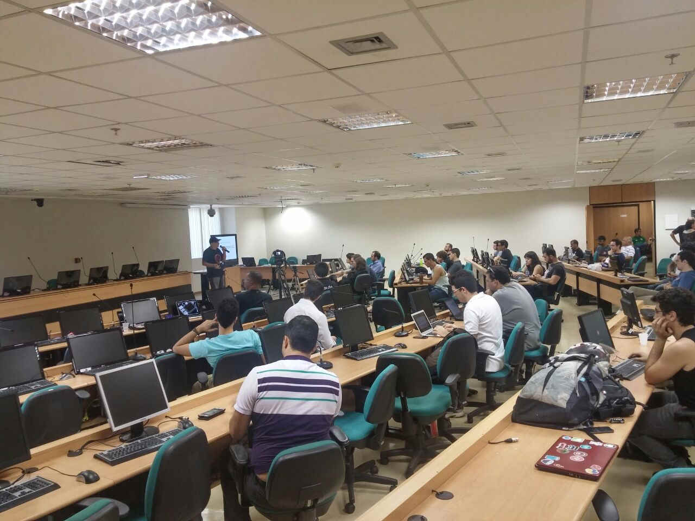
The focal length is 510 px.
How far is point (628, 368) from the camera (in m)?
3.623
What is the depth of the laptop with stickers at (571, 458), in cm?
220.5
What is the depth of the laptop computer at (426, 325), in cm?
531.6
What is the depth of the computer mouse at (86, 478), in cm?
232.6
